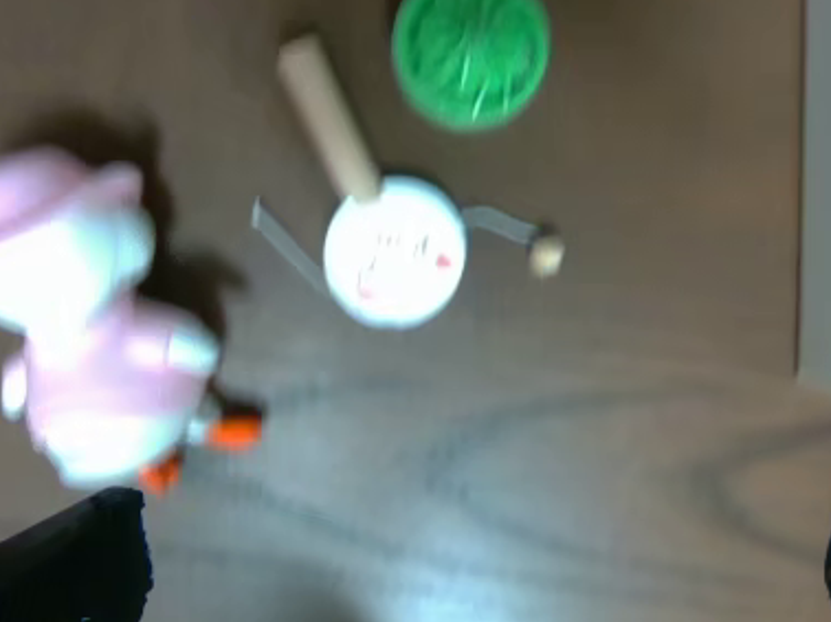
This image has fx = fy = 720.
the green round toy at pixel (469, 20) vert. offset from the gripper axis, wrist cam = up by 4.5 cm
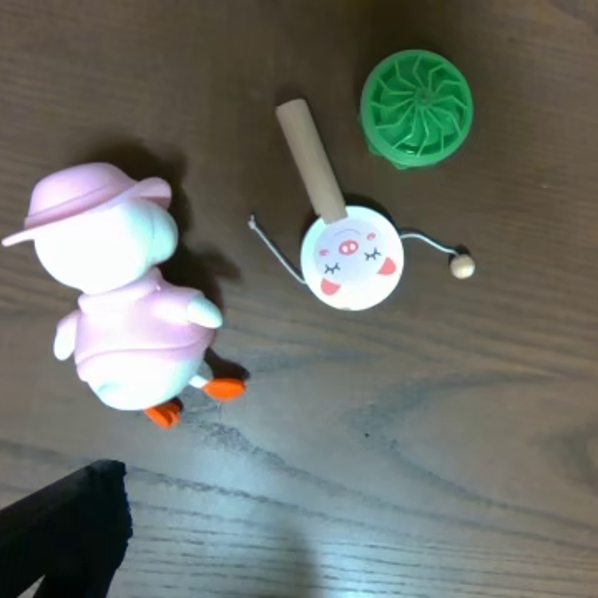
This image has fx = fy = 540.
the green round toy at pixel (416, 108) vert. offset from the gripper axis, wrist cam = up by 4.3 cm
